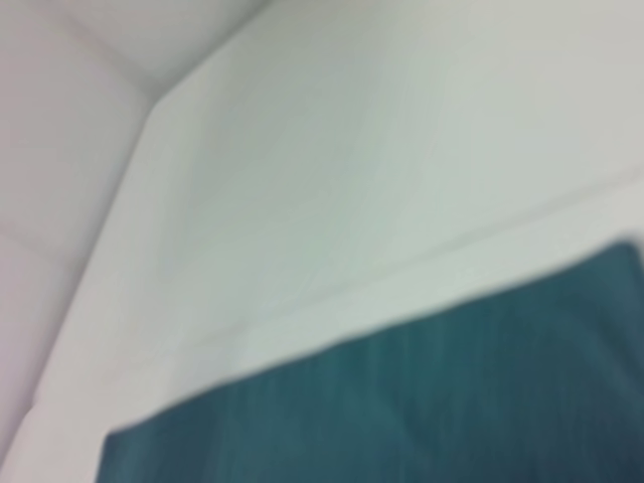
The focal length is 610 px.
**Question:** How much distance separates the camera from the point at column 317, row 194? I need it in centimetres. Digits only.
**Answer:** 59

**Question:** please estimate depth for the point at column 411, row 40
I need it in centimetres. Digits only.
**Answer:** 61

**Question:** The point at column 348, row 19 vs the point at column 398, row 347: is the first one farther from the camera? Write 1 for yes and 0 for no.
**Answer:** 1

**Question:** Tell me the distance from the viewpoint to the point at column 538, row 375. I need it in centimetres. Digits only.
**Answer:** 33

